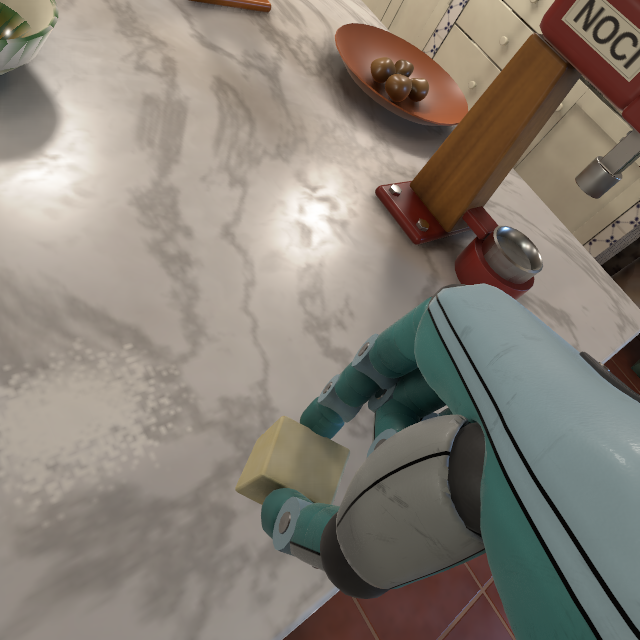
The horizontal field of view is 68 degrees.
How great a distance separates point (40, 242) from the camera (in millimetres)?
300

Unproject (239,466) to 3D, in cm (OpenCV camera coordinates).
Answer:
(-4.7, 8.5, 27.6)

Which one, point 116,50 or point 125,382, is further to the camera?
point 116,50

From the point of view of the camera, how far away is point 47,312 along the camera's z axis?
0.278 metres

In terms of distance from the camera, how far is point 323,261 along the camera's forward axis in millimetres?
400

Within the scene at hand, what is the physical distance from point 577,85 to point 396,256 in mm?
1699

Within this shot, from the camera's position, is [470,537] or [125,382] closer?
[470,537]

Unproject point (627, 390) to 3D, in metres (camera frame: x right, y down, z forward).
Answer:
(0.058, 0.013, 0.089)

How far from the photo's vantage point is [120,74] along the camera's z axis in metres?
0.421

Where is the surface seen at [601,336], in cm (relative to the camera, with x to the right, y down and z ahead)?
(30.9, 1.8, 52.2)

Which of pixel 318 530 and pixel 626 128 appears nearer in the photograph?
pixel 318 530

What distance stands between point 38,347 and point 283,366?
5.76 inches

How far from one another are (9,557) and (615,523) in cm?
24.3

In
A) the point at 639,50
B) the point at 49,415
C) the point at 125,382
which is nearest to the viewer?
the point at 49,415

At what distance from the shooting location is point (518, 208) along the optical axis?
1.989 ft

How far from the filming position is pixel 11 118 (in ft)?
1.128

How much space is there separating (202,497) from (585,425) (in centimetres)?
22.5

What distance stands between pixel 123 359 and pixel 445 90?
0.591 metres

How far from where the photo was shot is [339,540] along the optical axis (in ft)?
0.380

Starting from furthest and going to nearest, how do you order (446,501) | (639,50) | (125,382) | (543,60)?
(543,60) > (639,50) > (125,382) > (446,501)

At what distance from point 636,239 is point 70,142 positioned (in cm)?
249.3

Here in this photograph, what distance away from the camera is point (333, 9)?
0.706 metres

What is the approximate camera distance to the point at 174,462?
262 mm
